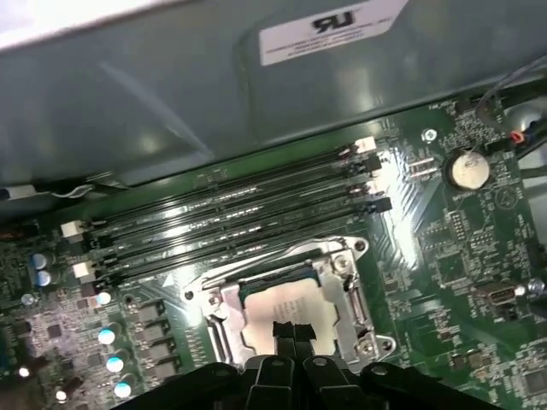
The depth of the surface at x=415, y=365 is 185 millimetres.
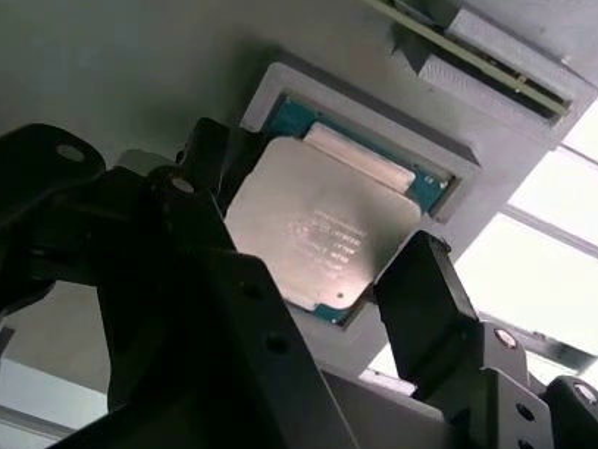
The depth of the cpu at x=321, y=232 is 147 millimetres.
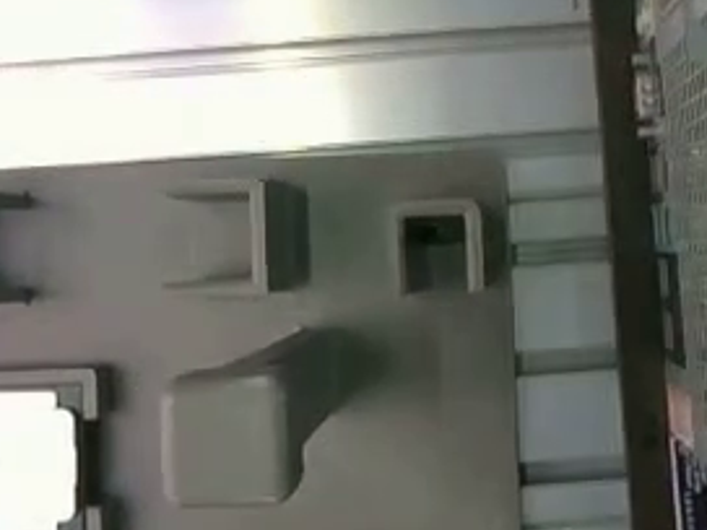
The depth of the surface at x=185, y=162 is 381 millimetres.
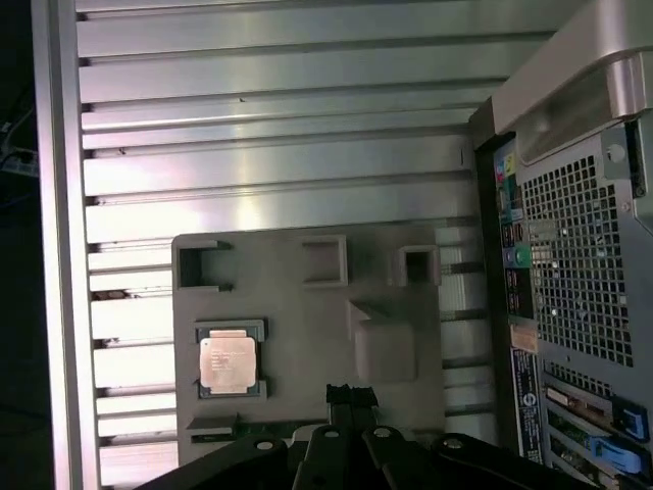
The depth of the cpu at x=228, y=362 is 312 millimetres.
